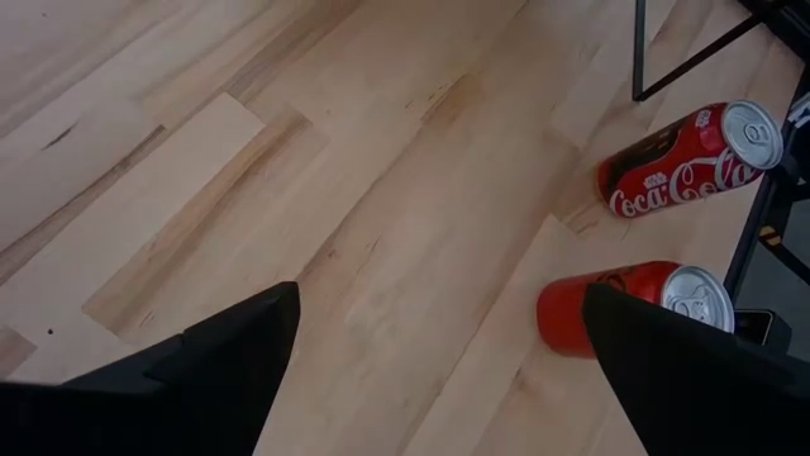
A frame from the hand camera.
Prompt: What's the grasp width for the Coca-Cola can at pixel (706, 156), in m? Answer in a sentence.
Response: To grasp the Coca-Cola can at pixel (706, 156), the gripper must open about 0.062 meters.

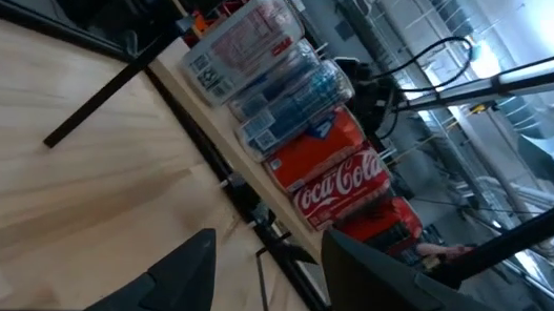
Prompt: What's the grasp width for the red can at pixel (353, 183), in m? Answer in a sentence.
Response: To grasp the red can at pixel (353, 183), the gripper must open about 0.059 meters.

